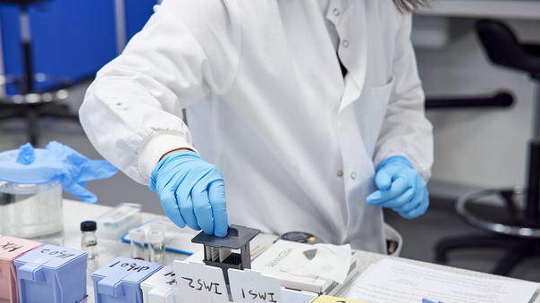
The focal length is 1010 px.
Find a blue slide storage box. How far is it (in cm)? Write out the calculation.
Position in the image: (52, 277)
Edge pixels: (19, 281), (85, 273)
Size in the image = √((85 - 19)² + (281 - 273)²) = 66 px
Real size ≈ 7.8 cm
Depth = focal length · real size / size in the image = 1010 · 7.8 / 66 = 119.4 cm
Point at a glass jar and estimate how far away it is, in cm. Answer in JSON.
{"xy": [29, 208], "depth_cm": 139.3}
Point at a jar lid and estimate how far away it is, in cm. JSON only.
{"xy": [26, 165], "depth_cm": 135.3}
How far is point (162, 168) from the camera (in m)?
1.234
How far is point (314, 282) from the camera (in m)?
1.184
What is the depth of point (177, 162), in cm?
122.7
